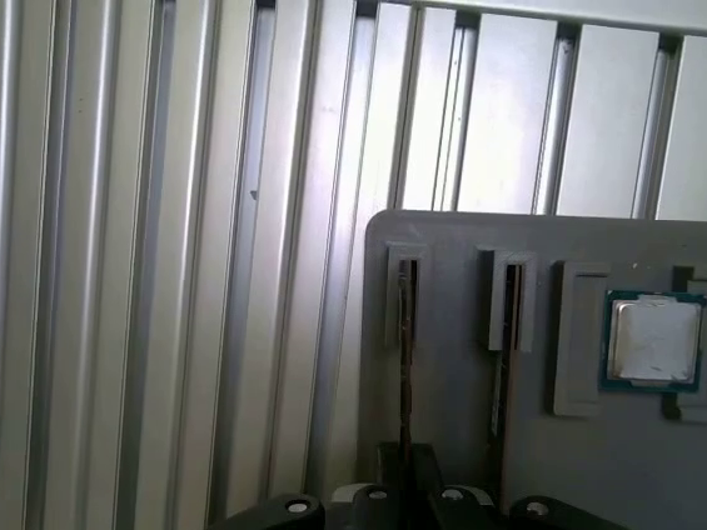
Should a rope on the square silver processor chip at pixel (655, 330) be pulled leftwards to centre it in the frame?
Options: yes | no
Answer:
yes
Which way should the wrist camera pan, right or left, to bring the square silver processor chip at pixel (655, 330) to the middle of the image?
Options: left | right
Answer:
right
